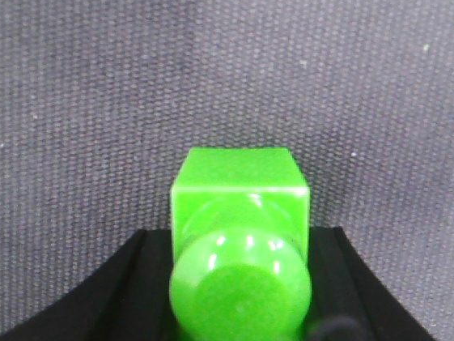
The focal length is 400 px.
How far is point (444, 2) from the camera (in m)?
0.109
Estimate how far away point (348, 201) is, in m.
0.122
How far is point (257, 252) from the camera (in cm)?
7.8
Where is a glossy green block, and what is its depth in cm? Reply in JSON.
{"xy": [240, 283], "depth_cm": 7.8}
